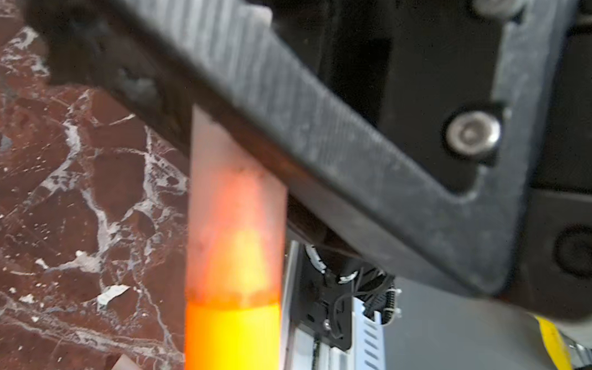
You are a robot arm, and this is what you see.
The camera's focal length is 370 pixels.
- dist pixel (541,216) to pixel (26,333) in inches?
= 11.4
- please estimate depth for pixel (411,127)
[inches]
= 2.8
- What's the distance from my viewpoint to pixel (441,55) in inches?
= 2.8
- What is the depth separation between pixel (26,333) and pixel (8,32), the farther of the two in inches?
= 5.4
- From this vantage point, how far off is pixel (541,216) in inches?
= 2.8
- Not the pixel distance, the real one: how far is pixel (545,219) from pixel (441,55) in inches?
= 1.2
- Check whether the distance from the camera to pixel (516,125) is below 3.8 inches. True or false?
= True.
